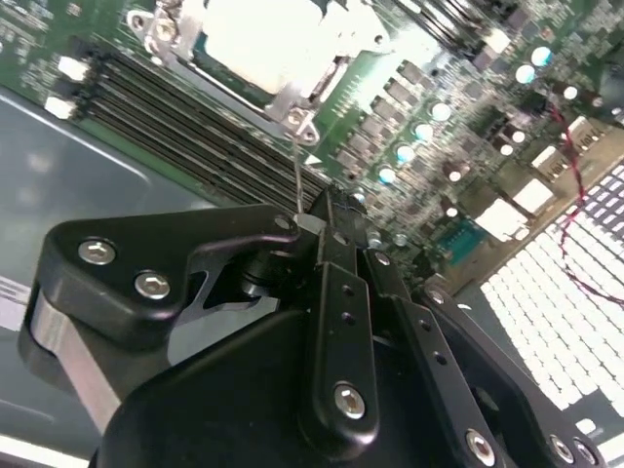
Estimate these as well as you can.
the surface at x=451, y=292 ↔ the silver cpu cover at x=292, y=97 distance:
139 mm.
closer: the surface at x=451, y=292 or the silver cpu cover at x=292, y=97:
The silver cpu cover at x=292, y=97.
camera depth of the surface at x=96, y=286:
65 mm.
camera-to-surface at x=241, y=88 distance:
185 mm.
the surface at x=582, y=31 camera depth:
178 mm.
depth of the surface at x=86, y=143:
193 mm.
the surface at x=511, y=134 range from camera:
192 mm.
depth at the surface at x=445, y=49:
180 mm.
